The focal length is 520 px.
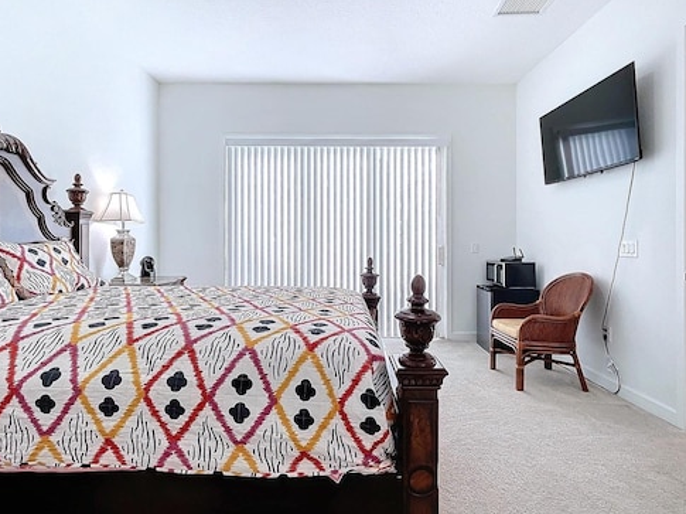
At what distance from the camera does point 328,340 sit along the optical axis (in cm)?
158

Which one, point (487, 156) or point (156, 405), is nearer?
point (156, 405)

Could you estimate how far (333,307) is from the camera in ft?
7.02

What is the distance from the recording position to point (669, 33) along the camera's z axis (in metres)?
3.05

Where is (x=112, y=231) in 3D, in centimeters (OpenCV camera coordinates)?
(-198, -22, 442)

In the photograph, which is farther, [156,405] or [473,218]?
[473,218]

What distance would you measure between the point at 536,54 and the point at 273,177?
111 inches

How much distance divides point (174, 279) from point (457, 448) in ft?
8.92

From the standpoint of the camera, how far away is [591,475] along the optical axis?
92.5 inches

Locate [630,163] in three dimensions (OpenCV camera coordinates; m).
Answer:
(1.89, -0.62, 3.41)

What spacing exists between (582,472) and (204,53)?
164 inches

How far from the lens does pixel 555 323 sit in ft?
12.1

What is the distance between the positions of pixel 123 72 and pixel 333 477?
13.6ft

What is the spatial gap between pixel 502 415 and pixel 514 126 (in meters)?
3.44

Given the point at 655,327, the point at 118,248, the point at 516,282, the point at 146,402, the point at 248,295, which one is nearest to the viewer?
the point at 146,402

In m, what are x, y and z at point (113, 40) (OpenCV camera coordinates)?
(-1.86, -1.76, 4.14)

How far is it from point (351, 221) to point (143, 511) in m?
4.21

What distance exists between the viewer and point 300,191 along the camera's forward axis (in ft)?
18.1

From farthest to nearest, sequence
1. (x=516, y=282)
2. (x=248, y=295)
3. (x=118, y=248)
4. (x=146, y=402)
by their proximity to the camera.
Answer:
(x=516, y=282)
(x=118, y=248)
(x=248, y=295)
(x=146, y=402)

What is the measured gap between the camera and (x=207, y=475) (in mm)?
1547

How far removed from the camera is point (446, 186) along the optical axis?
548 cm

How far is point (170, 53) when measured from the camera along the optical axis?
14.7 ft

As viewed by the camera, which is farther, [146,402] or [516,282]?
[516,282]
